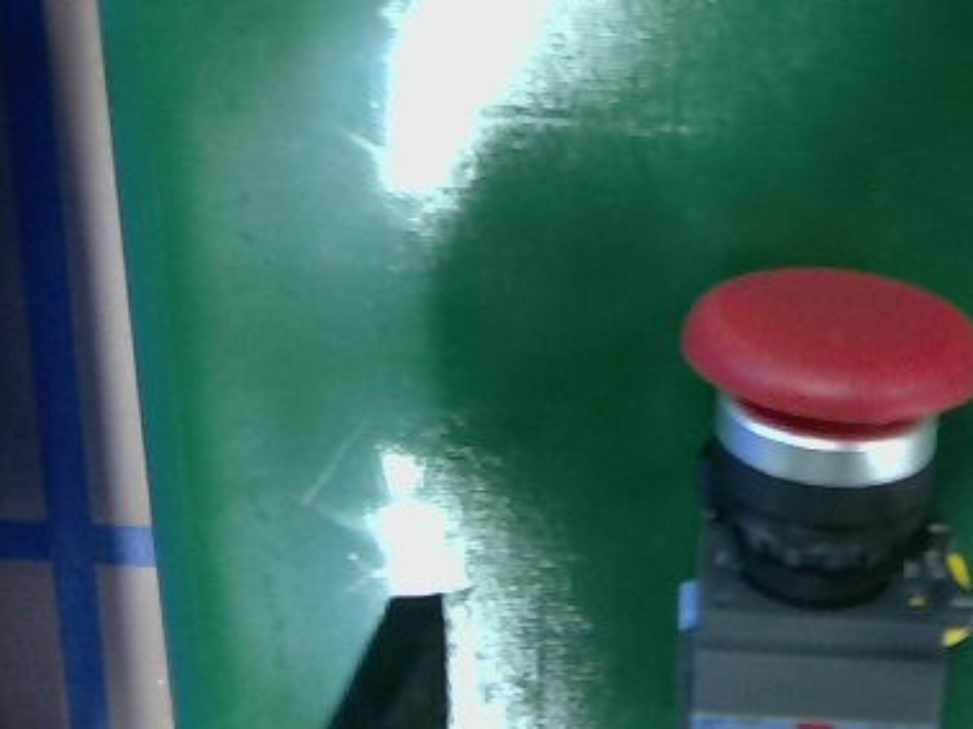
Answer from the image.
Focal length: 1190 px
What translation, sideways and vertical only, points the jaws at the red button? Answer: right by 0.012 m, then up by 0.038 m
I need the approach-axis distance from the fingertips to the red button. Answer: about 0.007 m
